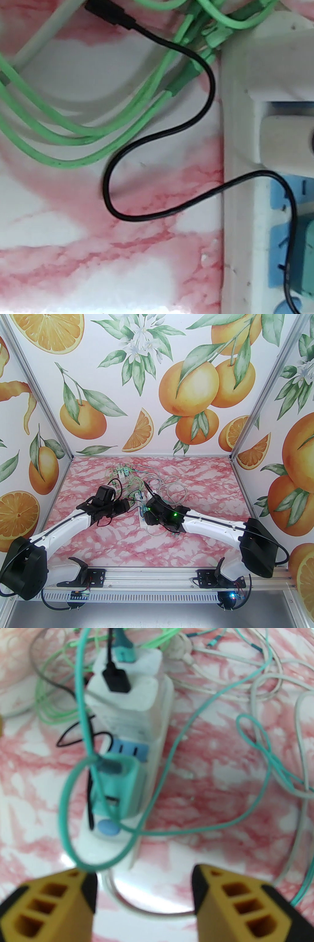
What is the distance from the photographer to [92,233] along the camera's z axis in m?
0.171

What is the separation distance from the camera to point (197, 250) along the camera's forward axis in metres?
0.196

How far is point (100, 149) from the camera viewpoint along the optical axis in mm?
159

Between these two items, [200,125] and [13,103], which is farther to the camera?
[200,125]

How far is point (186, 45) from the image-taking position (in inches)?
6.94

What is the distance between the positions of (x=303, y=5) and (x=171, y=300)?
187mm

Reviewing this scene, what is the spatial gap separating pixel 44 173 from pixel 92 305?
6.6 centimetres

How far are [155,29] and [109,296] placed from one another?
12.6cm

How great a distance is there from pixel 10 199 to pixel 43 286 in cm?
4.1

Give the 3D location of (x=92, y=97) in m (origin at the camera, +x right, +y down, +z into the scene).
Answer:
(-0.028, -0.025, 0.166)

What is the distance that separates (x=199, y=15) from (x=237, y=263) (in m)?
0.122

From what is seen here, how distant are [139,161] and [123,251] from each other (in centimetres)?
4.3

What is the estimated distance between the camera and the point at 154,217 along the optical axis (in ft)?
0.597

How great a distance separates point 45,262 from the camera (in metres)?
0.162

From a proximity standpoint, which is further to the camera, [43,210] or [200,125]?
[200,125]

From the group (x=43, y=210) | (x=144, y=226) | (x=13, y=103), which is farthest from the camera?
(x=144, y=226)

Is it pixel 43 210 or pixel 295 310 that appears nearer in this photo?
pixel 43 210

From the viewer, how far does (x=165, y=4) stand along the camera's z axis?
0.150 m

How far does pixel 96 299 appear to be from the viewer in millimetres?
174

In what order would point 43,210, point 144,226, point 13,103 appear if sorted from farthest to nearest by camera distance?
point 144,226
point 43,210
point 13,103

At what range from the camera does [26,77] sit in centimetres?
15.2

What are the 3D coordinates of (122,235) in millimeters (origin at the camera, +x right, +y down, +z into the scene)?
(-16, 36, 177)

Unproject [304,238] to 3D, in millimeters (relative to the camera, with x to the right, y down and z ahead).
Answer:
(69, 39, 172)
